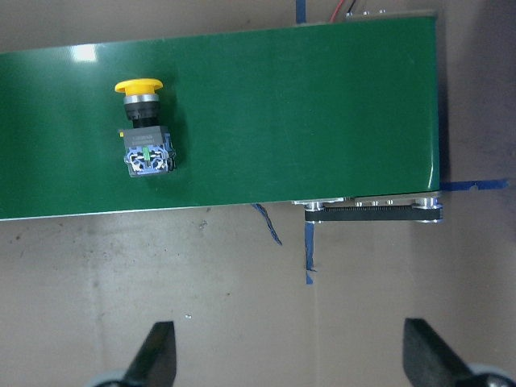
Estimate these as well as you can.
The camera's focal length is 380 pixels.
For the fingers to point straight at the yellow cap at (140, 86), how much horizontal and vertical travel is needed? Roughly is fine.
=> Left 0.11 meters, up 0.13 meters.
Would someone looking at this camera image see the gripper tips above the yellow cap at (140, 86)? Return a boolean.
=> False.
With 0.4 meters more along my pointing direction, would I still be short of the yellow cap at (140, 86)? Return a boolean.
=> False
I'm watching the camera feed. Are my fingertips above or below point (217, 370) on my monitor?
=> Above.
